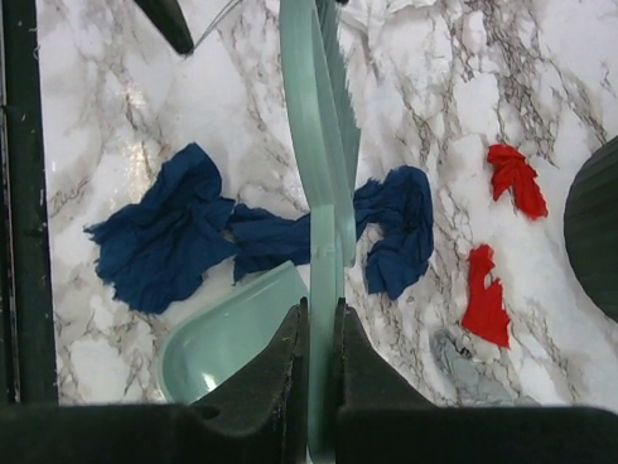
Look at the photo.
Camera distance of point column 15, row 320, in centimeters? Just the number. 38.9
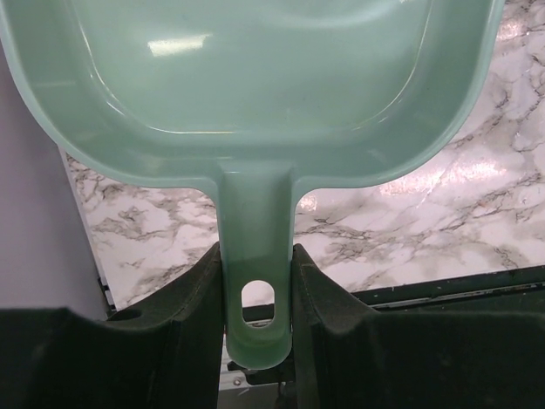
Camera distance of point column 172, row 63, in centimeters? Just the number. 11.7
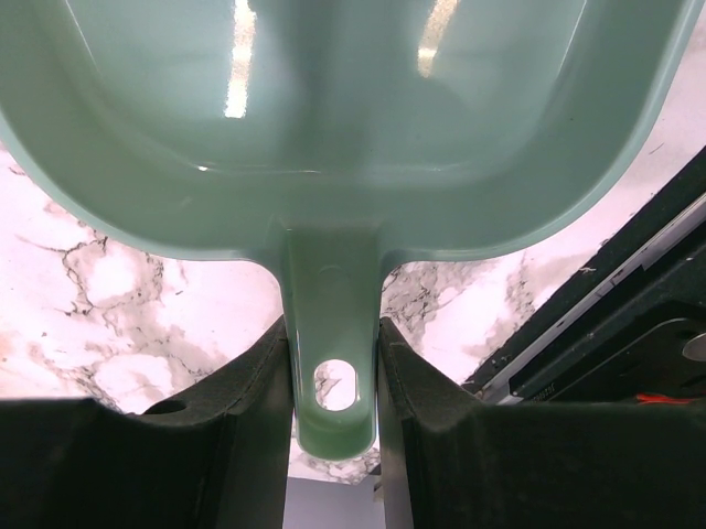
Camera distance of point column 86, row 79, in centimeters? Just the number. 10.7
